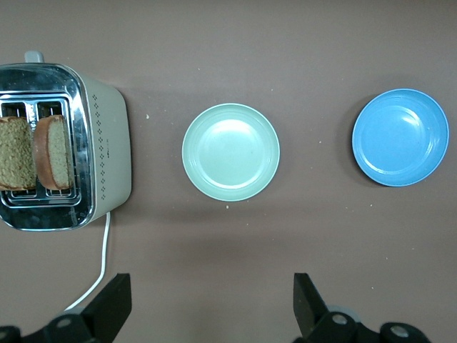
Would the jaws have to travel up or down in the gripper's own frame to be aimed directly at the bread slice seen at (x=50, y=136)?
Up
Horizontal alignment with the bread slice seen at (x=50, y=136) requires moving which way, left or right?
Left
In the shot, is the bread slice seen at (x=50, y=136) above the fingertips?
Yes
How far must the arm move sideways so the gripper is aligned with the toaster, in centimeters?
Left 26.3 cm
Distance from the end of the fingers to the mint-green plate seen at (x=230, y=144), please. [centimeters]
43.1 cm
